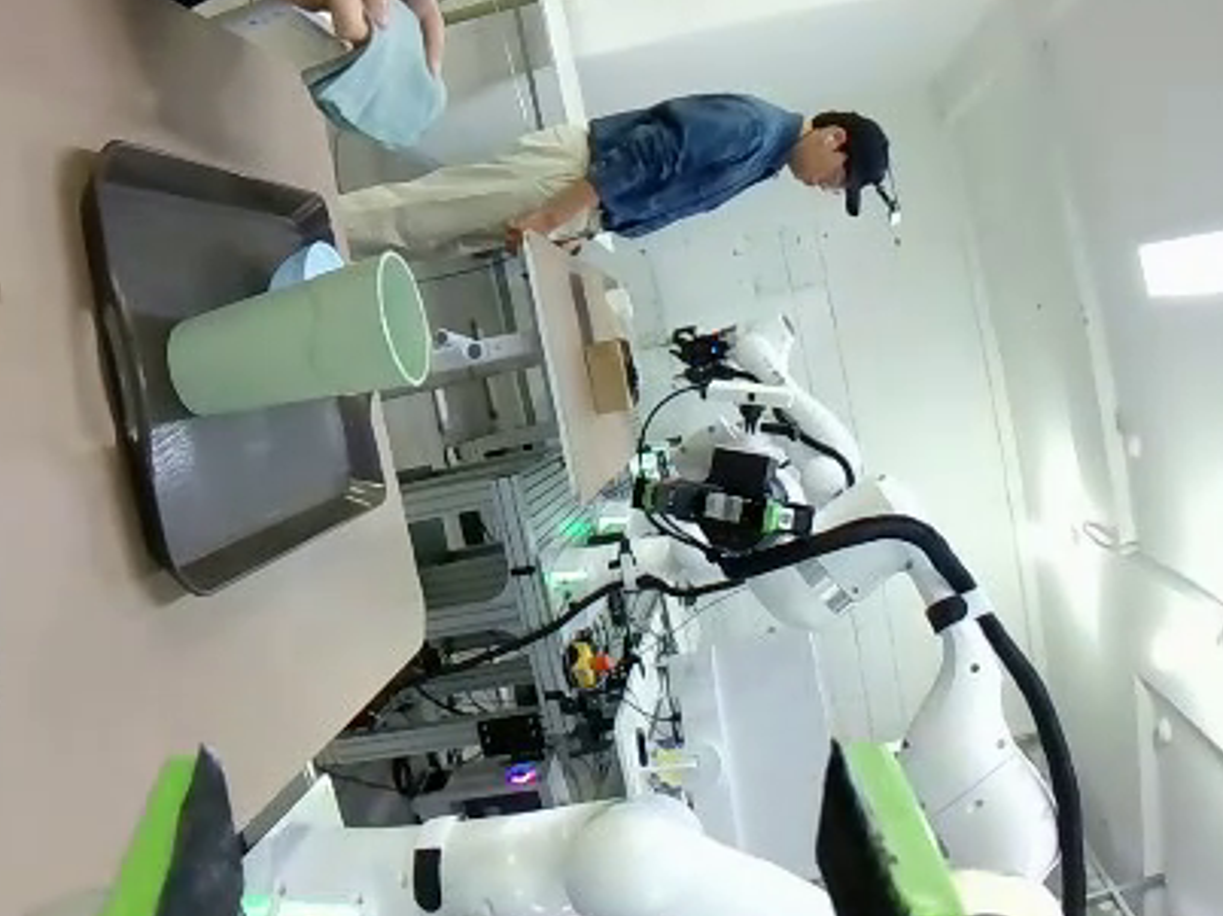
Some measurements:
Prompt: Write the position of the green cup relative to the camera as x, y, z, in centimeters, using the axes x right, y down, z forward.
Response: [-16.0, -7.0, 65.2]

